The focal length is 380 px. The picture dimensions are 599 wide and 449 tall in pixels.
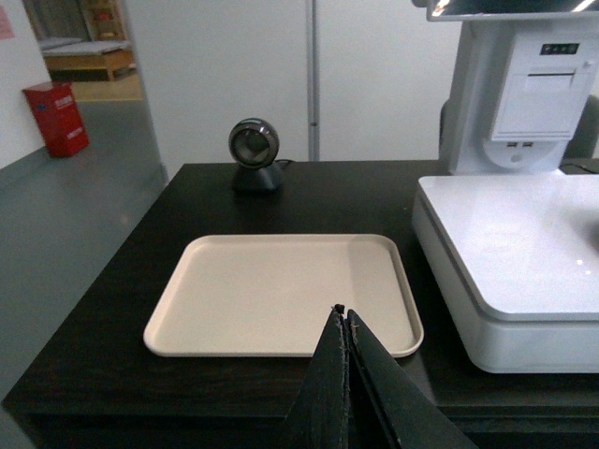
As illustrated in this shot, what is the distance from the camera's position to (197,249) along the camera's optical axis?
55.2cm

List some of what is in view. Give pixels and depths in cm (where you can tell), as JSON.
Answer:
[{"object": "white scale", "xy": [524, 253]}, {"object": "beige tray", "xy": [272, 291], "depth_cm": 47.5}, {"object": "round black scanner", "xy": [255, 154], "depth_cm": 68.3}]

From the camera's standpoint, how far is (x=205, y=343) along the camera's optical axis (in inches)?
15.93

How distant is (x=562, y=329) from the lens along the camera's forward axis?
32.5 centimetres

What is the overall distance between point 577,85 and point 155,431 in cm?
67.1

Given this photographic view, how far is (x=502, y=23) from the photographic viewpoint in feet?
1.635

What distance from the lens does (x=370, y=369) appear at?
7.6 cm

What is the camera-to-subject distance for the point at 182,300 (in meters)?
0.461

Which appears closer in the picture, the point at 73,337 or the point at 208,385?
the point at 208,385

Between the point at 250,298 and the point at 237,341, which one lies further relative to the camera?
the point at 250,298

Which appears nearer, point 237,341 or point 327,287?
point 237,341

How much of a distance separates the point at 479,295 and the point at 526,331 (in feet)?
0.158

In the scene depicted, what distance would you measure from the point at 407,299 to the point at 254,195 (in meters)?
0.369

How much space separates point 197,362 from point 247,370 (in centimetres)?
5.4

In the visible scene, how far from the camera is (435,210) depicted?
46.3 cm

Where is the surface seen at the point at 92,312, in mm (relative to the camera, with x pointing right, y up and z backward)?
(-262, -97, -450)

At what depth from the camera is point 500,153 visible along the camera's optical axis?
1.945 ft

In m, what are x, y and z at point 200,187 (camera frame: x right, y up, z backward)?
(-0.212, 0.089, -0.732)
